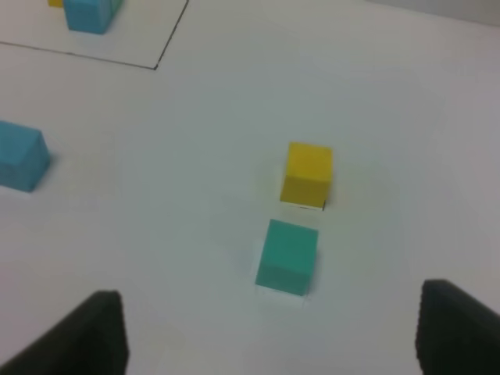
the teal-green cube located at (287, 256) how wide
about 41mm
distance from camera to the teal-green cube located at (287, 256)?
about 357mm
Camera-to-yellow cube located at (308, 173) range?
about 408mm
